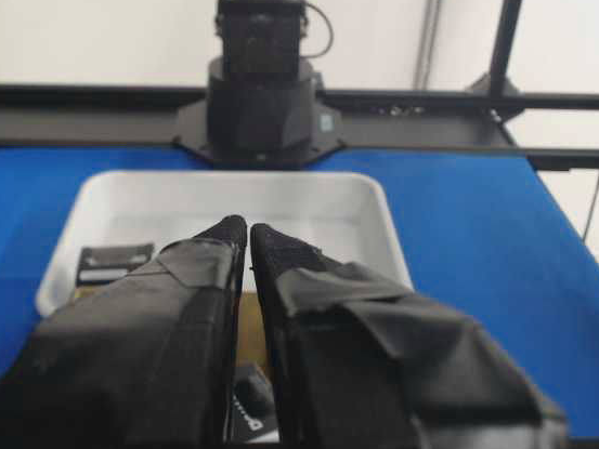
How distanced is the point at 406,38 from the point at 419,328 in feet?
4.442

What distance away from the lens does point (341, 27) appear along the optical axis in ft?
4.364

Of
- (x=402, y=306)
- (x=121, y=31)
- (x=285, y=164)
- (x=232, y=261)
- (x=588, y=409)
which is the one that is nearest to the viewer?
(x=402, y=306)

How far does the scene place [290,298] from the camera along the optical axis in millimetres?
79

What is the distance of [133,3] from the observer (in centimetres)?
126.0

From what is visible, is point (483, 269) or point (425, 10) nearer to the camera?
point (483, 269)

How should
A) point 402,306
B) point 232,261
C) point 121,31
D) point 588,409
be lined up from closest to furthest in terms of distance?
point 402,306, point 232,261, point 588,409, point 121,31

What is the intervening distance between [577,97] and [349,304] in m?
0.973

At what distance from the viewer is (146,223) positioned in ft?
2.090

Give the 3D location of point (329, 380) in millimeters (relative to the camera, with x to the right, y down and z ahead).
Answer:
(3, 14, 61)

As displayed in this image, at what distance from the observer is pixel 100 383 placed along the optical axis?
0.190ft

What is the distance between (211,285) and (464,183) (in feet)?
2.256

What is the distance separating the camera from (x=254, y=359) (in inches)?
17.71

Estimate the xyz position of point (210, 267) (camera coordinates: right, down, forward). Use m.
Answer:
(-0.012, 0.006, 0.091)

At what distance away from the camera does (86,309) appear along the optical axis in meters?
0.072

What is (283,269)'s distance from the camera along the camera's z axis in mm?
92

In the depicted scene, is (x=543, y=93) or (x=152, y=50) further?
(x=152, y=50)

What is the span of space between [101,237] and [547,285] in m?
0.393

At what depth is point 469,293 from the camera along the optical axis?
1.920ft

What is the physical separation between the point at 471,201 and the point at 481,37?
29.98 inches

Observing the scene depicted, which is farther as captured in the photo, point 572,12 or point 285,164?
point 572,12

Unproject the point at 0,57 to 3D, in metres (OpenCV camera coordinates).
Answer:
(-0.575, -0.321, 1.293)

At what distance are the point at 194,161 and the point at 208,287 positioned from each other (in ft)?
2.203
